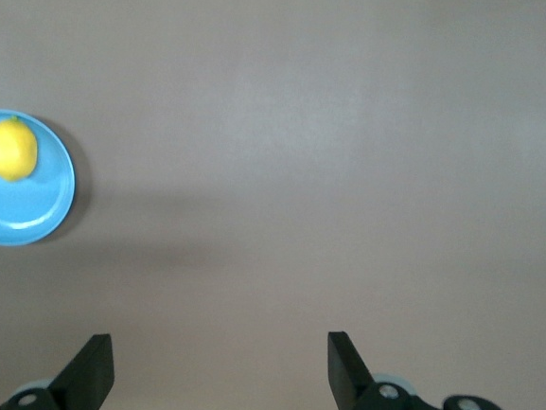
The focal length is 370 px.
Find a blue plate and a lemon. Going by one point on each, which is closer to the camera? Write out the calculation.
Blue plate: pixel (2, 212), depth ≈ 55.5 cm
Lemon: pixel (10, 145), depth ≈ 49.2 cm
Compare the depths: 49.2 < 55.5
Answer: lemon
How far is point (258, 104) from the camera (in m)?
0.564
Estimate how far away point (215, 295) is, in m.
0.600
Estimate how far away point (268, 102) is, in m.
0.564
